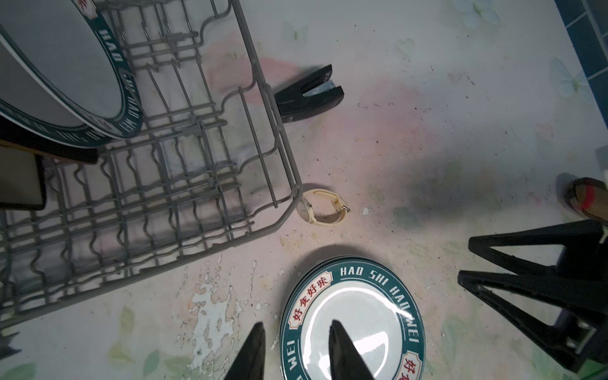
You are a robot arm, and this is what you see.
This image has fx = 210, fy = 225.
Which side, right or left, should the arm veer to deliberately nudge the dish rack at column 176, row 193? left
The dish rack at column 176, row 193 gets reached by a sideways scan starting at the image centre if the scan goes which way, right or left? left
